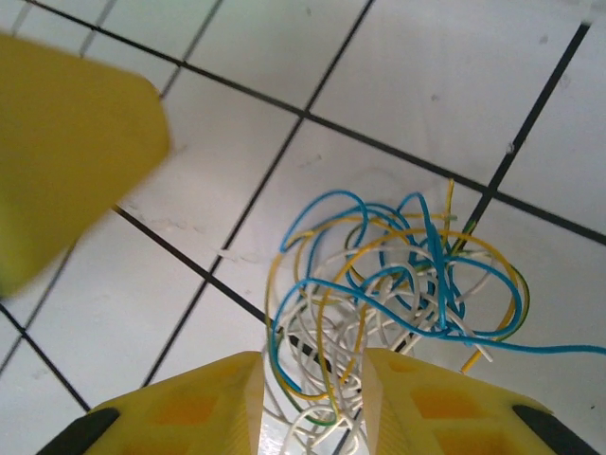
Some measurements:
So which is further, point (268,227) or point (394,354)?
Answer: point (268,227)
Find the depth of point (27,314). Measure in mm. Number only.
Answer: 240
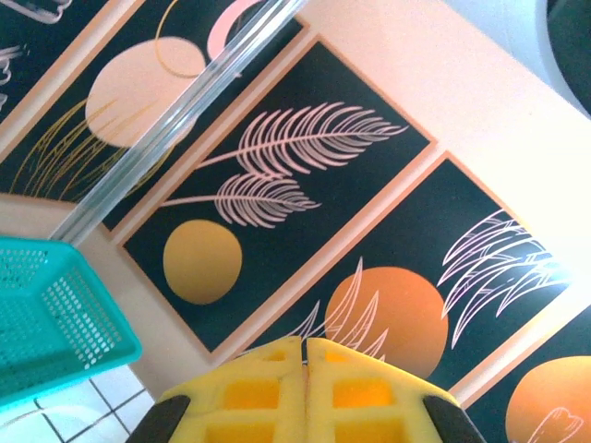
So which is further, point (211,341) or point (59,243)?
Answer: point (211,341)
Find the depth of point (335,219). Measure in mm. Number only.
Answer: 720
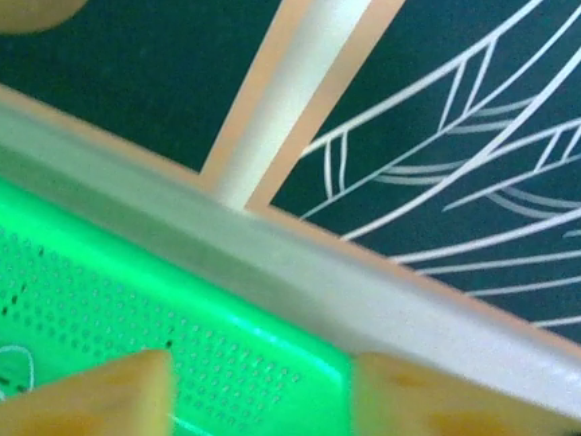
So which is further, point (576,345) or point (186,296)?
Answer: point (576,345)
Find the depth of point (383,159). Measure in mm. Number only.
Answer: 256
